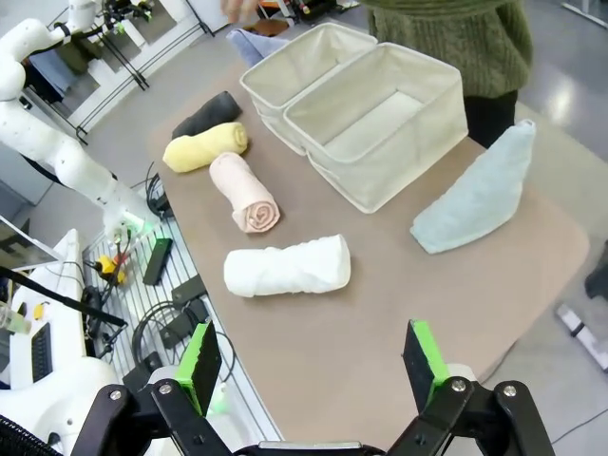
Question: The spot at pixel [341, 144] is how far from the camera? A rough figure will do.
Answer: around 72 centimetres

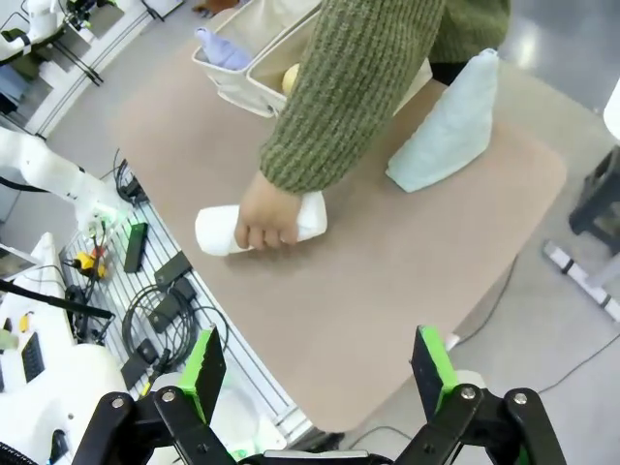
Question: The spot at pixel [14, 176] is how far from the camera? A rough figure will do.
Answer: around 307 centimetres

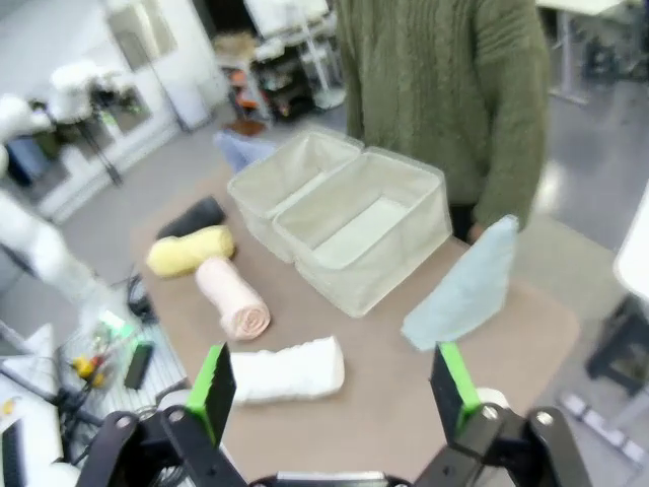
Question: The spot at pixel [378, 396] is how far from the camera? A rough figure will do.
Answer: around 56 centimetres

